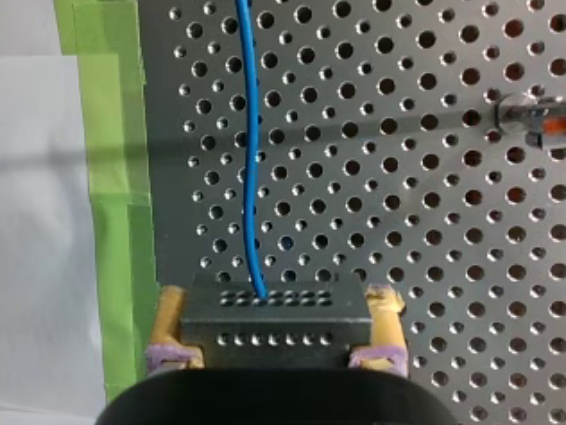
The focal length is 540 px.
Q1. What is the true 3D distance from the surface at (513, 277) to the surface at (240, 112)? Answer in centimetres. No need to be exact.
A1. 17cm

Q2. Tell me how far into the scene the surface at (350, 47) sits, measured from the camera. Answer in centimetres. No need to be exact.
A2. 28cm

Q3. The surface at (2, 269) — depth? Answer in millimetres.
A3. 360mm

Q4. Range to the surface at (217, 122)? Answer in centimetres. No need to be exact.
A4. 30cm

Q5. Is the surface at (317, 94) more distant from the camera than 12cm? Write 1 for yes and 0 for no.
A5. 1

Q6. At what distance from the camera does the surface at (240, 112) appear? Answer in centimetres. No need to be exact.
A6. 30cm

